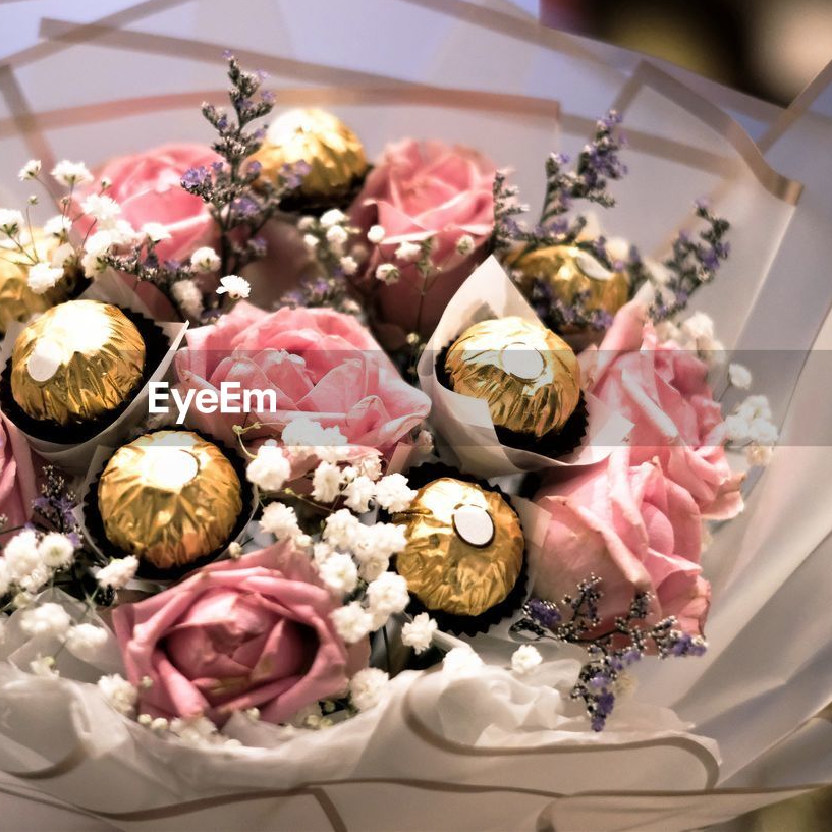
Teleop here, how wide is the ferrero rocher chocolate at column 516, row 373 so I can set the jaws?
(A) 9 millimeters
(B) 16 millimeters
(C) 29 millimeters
C
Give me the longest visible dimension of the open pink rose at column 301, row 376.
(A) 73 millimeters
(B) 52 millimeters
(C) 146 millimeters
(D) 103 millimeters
B
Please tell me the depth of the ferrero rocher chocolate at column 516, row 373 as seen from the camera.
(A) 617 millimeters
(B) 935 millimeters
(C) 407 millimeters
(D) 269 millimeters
D
